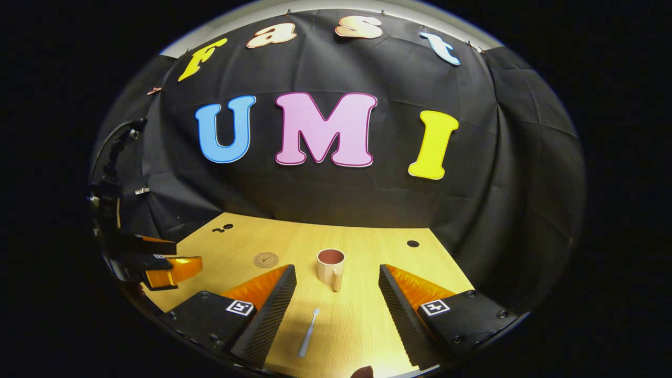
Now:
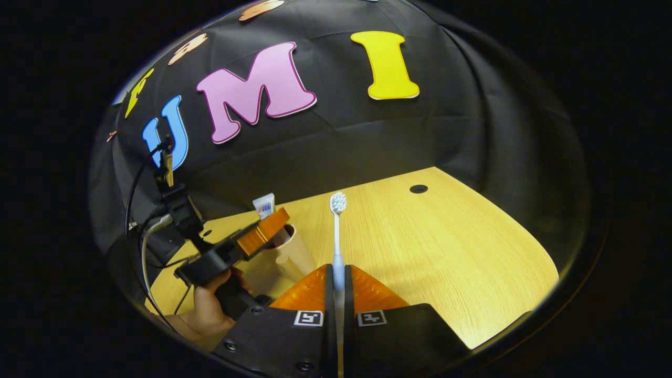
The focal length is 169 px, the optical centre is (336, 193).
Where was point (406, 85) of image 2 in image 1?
[436, 169]
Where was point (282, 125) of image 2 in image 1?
[339, 171]
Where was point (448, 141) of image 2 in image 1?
[445, 213]
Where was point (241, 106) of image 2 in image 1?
[313, 142]
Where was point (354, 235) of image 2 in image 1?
[365, 265]
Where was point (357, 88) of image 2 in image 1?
[402, 162]
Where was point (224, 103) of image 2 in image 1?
[299, 131]
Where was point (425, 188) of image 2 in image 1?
[417, 244]
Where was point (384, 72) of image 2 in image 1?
[427, 154]
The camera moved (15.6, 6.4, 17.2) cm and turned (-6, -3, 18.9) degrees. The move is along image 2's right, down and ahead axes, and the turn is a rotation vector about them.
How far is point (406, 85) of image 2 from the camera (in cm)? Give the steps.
Match in image 1: (436, 169)
Lens distortion: too large to triangulate
Estimated depth: about 36.4 cm
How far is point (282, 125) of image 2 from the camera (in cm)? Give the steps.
Match in image 1: (339, 171)
Lens distortion: too large to triangulate
Estimated depth: about 43.0 cm
